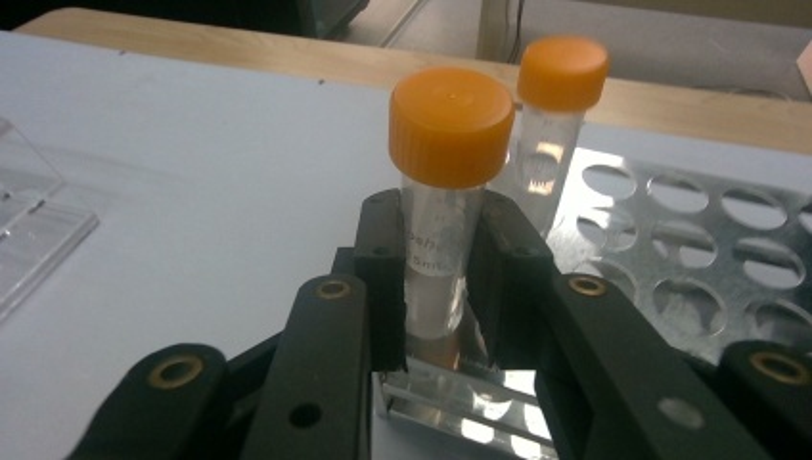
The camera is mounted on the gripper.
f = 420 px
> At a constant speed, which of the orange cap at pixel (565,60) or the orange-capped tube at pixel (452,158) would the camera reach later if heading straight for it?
The orange cap.
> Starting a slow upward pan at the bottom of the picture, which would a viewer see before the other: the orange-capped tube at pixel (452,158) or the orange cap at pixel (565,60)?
The orange-capped tube.
